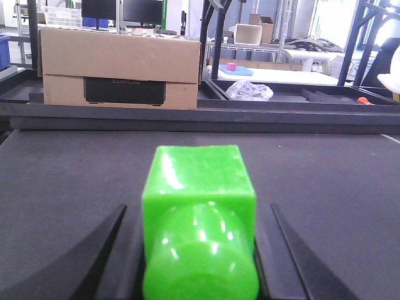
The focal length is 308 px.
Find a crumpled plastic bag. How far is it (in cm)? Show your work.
Pixel: (249, 90)
Opposite edges: (227, 89), (273, 92)
Apparent size = sqrt((273 - 227)**2 + (92 - 89)**2) = 46 px
True size ~ 25.7 cm
Depth = focal length * true size / apparent size = 308 * 25.7 / 46 = 172.1 cm
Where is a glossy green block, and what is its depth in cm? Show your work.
Pixel: (197, 181)
Opposite edges: (143, 223), (254, 222)
Apparent size = sqrt((254 - 143)**2 + (223 - 222)**2) = 111 px
True size ~ 3.2 cm
Depth = focal length * true size / apparent size = 308 * 3.2 / 111 = 8.9 cm
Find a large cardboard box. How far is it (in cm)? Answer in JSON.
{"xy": [119, 71], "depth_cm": 91.0}
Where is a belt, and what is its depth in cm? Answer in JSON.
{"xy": [63, 169], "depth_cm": 71.5}
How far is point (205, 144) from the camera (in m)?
0.922
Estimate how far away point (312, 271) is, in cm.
7.8
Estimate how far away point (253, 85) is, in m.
1.778
